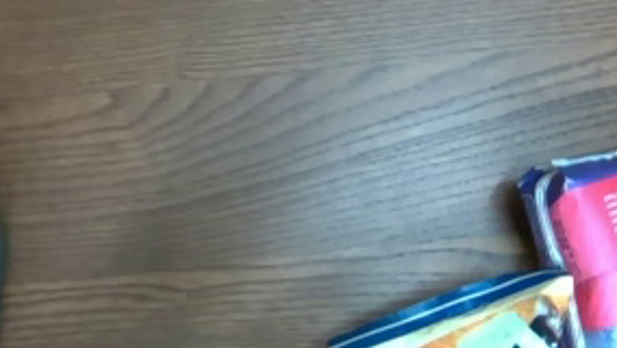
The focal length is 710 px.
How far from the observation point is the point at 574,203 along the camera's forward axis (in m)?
0.396

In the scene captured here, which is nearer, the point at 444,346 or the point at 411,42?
the point at 444,346

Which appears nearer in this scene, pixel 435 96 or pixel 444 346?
pixel 444 346

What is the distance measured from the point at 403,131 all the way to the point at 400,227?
0.063m

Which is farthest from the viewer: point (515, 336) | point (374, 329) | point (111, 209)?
point (111, 209)

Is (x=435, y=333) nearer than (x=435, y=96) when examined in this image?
Yes

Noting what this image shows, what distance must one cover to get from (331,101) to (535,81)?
13.6 centimetres

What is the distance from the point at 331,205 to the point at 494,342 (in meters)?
0.130

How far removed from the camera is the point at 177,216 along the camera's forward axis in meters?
0.466

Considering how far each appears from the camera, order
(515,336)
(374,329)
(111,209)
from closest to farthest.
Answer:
(515,336), (374,329), (111,209)

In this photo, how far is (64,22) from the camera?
48.0 cm

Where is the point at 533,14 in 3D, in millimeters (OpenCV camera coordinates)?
(152, -109, 481)

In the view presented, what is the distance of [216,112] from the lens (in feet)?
1.553

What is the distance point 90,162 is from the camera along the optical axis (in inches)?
18.50

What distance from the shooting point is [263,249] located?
46.4 cm

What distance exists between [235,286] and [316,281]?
0.170 ft

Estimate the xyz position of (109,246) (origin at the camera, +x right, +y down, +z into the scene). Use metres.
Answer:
(-0.132, 0.048, 0.464)

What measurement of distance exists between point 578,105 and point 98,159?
321mm

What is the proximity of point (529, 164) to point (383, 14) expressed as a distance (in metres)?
0.138

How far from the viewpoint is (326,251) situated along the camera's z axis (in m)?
0.464

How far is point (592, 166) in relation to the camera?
411 millimetres

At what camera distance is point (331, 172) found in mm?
469

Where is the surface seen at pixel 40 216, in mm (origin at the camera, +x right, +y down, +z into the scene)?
(-180, 28, 466)
